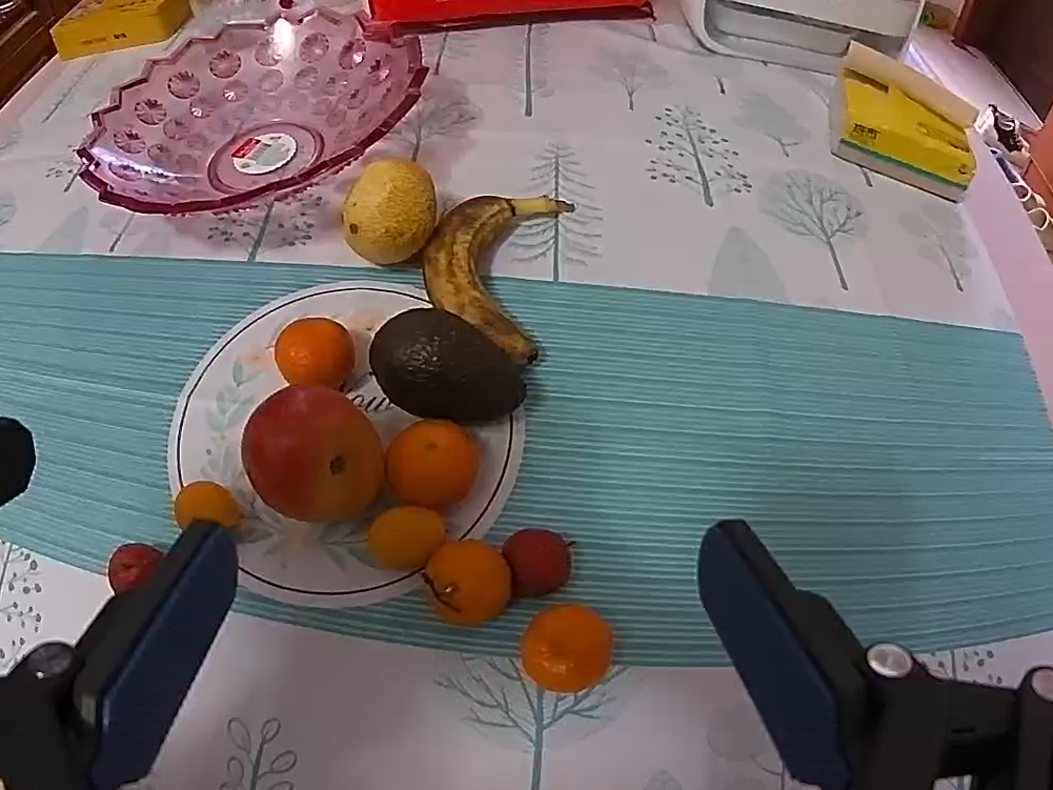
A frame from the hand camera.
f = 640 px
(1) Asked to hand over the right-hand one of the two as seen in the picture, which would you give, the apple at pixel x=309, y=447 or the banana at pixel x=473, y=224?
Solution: the banana
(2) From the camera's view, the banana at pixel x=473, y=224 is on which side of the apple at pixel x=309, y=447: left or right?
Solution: right
